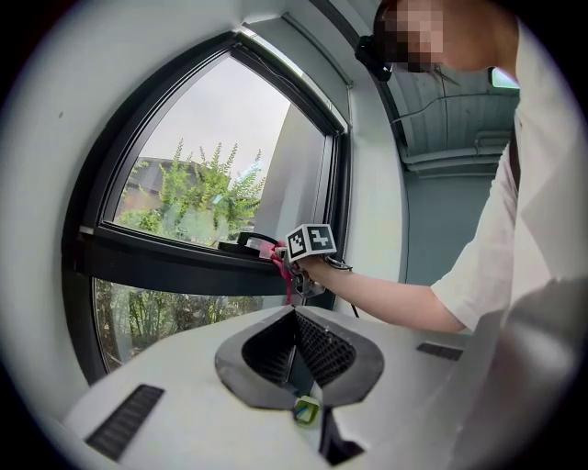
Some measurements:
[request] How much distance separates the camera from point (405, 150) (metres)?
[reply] 1.298 metres.
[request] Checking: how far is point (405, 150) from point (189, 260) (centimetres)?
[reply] 226.8 centimetres.
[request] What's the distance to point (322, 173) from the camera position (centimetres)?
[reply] 64.8 centimetres.
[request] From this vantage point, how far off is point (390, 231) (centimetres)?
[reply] 45.1 centimetres.
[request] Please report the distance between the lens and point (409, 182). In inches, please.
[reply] 60.3 inches.
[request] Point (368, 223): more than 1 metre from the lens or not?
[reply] No.
